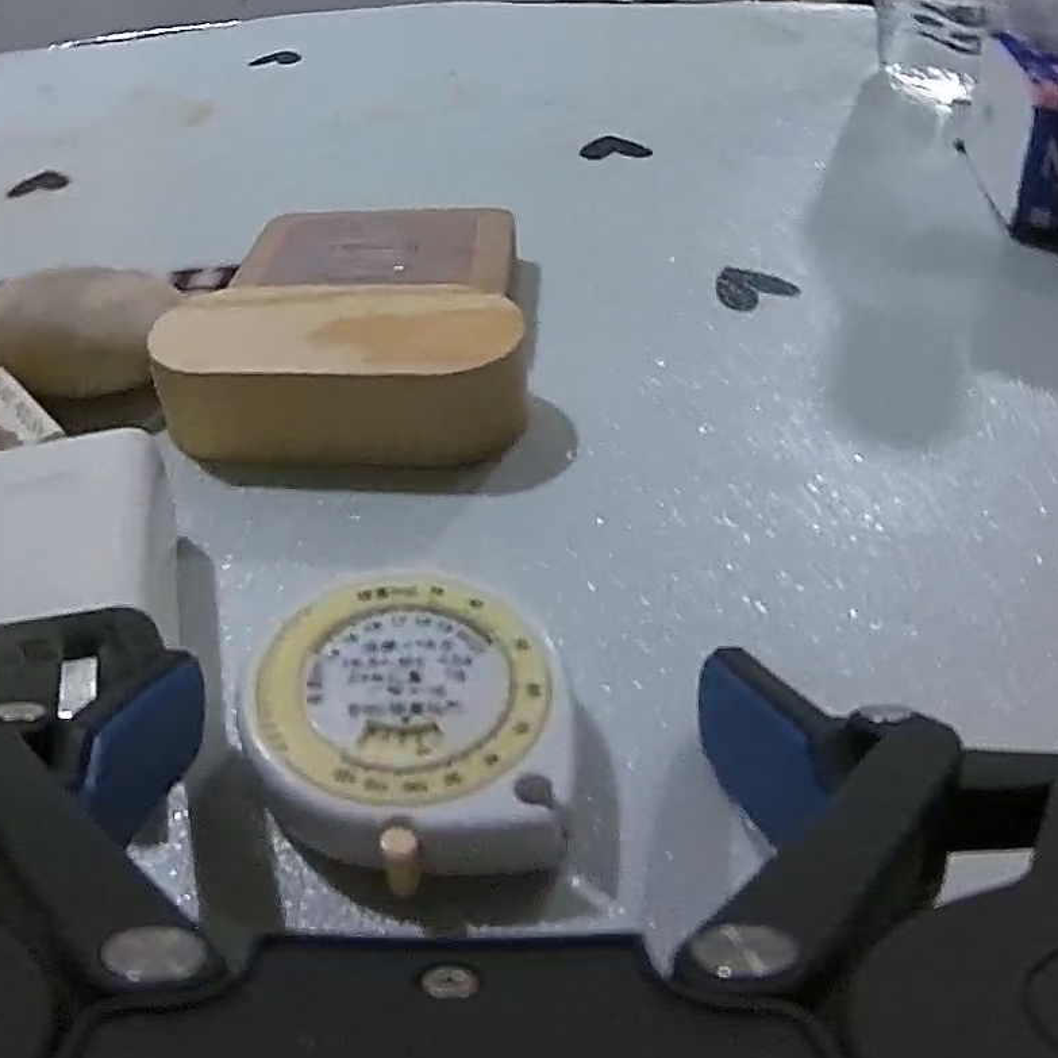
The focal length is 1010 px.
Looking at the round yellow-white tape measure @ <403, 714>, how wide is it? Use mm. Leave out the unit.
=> 47
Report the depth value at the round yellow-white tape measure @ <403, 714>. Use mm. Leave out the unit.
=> 143
